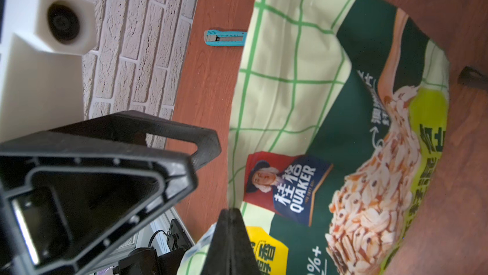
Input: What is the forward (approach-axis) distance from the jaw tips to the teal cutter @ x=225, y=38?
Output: 38.1 cm
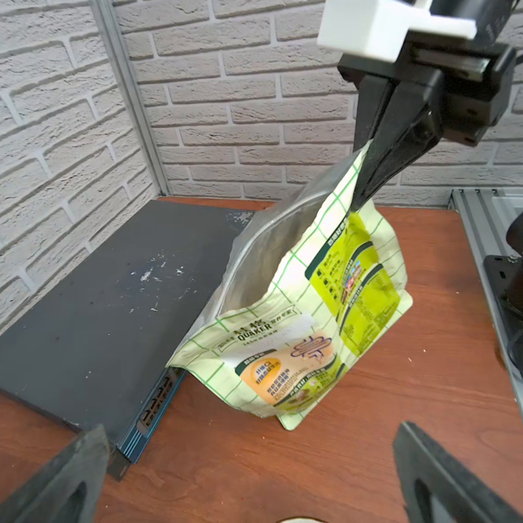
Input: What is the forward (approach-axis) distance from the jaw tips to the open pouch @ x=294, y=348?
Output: 11.4 cm
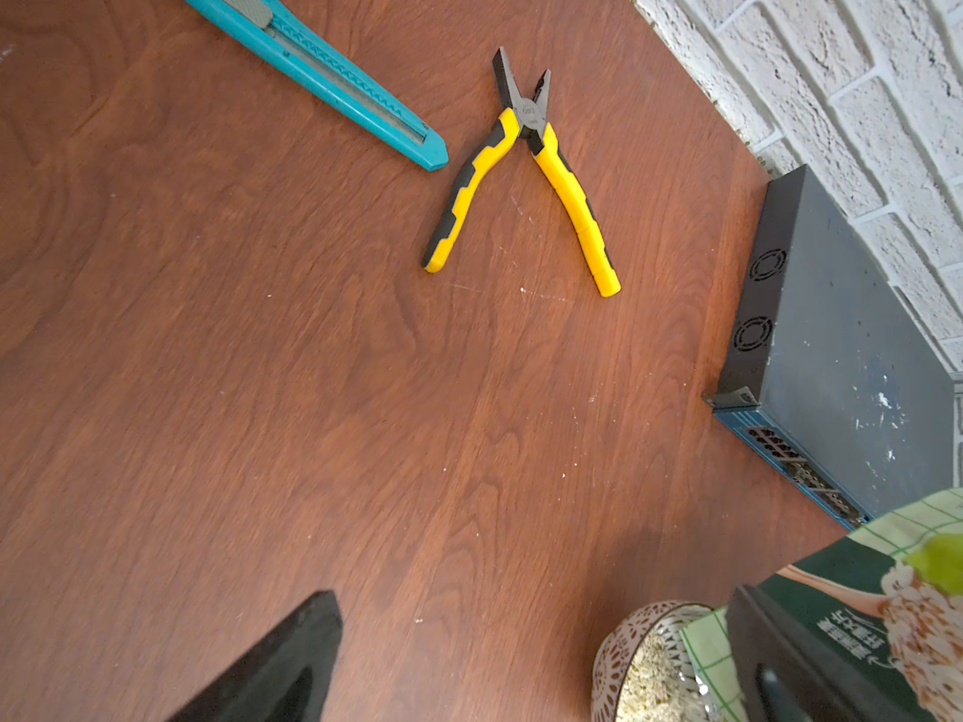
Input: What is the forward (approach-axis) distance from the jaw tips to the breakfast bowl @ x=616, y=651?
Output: 7.9 cm
